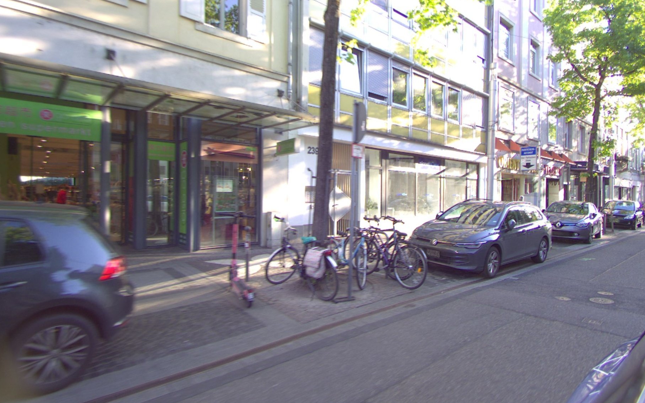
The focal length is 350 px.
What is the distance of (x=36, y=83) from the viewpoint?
651 cm

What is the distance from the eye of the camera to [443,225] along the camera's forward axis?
753 cm

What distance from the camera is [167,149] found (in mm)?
8730

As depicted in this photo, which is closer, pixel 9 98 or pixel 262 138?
pixel 9 98

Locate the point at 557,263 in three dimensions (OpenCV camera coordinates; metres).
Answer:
(5.51, 1.40, 8.40)

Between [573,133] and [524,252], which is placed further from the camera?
[573,133]

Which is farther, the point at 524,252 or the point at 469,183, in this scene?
the point at 469,183

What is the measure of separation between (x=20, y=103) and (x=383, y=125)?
10.0 metres

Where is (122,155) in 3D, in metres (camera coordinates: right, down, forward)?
(-5.20, -1.14, 9.13)

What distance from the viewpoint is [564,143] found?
25.9 m

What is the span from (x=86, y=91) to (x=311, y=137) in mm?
5719

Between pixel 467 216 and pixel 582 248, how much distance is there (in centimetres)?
456

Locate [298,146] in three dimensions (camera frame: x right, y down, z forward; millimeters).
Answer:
(-595, -1316, 8787)

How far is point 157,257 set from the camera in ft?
25.1

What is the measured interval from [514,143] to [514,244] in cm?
1439

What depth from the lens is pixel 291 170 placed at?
10.1 m

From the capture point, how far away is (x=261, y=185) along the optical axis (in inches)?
374

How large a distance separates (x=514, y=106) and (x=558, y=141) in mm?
7487

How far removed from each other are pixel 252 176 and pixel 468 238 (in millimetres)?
5545

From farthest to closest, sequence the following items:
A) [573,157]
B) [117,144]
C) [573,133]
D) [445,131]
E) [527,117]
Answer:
1. [573,133]
2. [573,157]
3. [527,117]
4. [445,131]
5. [117,144]

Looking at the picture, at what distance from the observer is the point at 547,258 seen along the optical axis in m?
8.96

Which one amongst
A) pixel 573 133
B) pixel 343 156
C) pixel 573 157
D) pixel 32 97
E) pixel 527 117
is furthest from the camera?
pixel 573 133

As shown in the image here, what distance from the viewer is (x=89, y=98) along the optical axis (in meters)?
7.06
